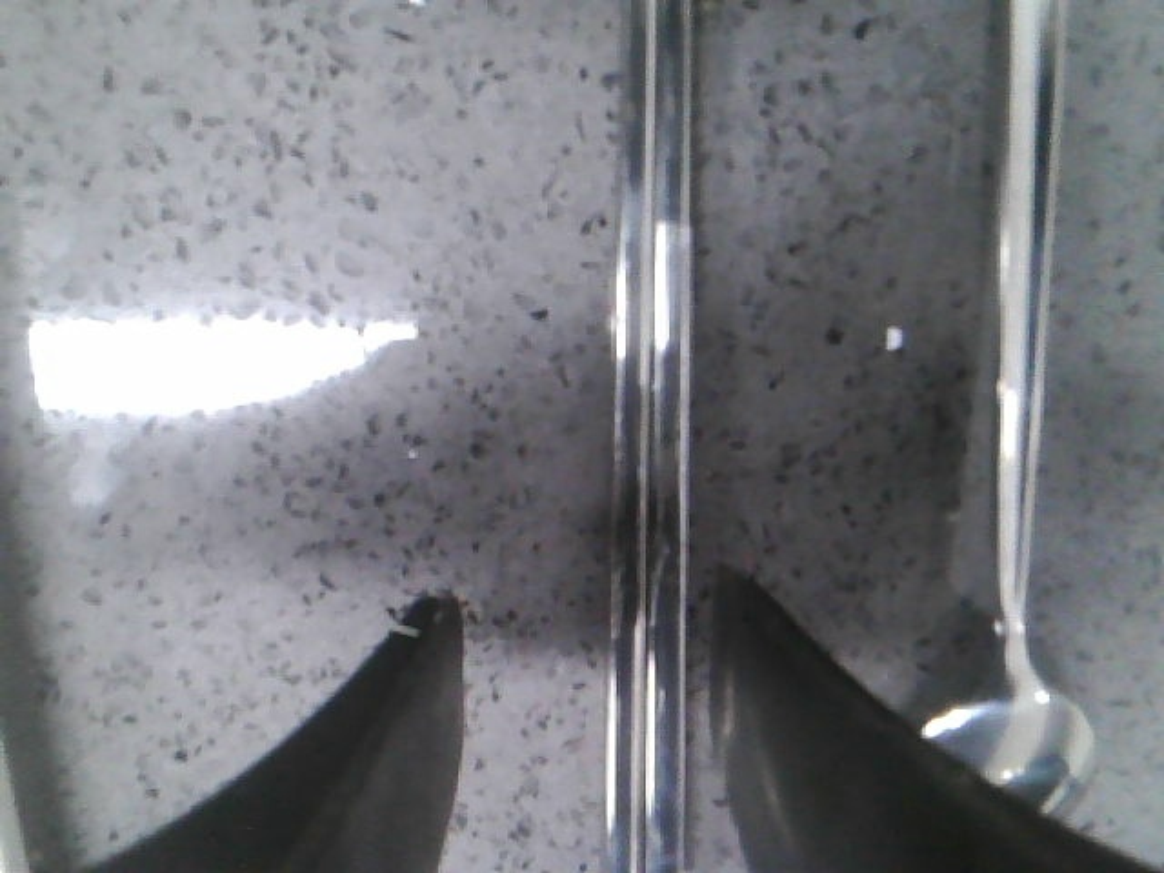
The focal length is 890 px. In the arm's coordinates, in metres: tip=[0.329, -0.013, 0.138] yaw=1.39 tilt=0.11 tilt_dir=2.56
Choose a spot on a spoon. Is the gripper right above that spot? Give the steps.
Spoon: pixel (1028, 737)
Where the gripper would land: (590, 581)
Error right in the image ≈ 0.073 m
Error up in the image ≈ -0.032 m
Image right, in the arm's axes = (cos(yaw), sin(yaw)) = (cos(1.39), sin(1.39)) = (0.180, 0.984)
Image up, in the arm's axes = (-sin(yaw), cos(yaw)) = (-0.984, 0.180)
Move = error right × image right + error up × image up = 0.073 × (0.180, 0.984) + (-0.032) × (-0.984, 0.180) = (0.045, 0.066) m
Goal = tip + move = (0.329, -0.013) + (0.045, 0.066) = (0.374, 0.053) m
Length of the move = √(0.045² + 0.066²) = 0.080 m
Lined up (within 0.02 m)? 0.080 ≥ 0.02, so no
